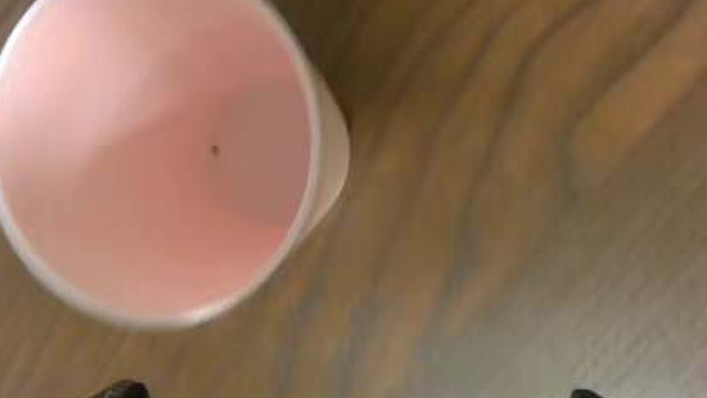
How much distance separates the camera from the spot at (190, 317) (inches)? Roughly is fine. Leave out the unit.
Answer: 5
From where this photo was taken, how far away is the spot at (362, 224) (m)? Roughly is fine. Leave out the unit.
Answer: 0.19
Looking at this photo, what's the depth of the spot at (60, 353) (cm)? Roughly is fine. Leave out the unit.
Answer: 22
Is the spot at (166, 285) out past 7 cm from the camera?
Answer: Yes
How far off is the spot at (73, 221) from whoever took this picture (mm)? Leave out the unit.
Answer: 131
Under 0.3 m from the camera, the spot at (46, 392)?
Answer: Yes
